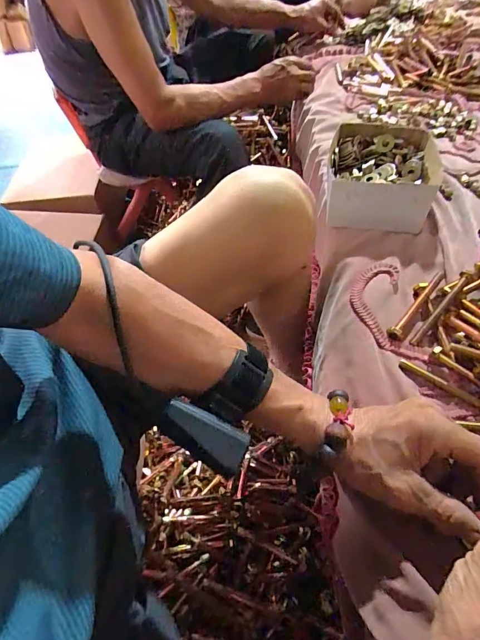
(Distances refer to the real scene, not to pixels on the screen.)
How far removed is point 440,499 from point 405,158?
0.481 m

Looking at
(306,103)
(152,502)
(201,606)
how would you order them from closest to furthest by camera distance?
1. (201,606)
2. (152,502)
3. (306,103)

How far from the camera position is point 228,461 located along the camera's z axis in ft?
0.913

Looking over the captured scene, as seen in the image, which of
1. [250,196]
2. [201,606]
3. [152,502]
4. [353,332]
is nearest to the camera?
[250,196]

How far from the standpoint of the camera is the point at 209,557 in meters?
0.557

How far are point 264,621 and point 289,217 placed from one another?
0.542 m

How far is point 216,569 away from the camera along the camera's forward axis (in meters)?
0.552

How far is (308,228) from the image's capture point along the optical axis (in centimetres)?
37.5

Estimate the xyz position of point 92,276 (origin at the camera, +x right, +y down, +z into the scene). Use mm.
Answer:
(-101, -30, 258)

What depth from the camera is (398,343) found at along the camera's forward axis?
399 millimetres

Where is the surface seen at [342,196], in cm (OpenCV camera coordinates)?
(13.3, -16.1, 48.9)

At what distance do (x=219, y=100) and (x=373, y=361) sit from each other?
2.303ft

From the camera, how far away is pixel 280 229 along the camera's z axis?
0.378m

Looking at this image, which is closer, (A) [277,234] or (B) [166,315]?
(B) [166,315]

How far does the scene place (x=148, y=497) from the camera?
59.8 cm

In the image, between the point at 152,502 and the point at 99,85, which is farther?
the point at 99,85

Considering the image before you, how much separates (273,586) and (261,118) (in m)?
1.088

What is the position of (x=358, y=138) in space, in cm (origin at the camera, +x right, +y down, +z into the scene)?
(18.0, -27.7, 57.4)

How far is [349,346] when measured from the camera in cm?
41.0

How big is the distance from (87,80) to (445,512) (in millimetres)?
999

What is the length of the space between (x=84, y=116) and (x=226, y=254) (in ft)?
2.550

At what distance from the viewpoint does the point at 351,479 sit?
11.60 inches

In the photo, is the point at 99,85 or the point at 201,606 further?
the point at 99,85
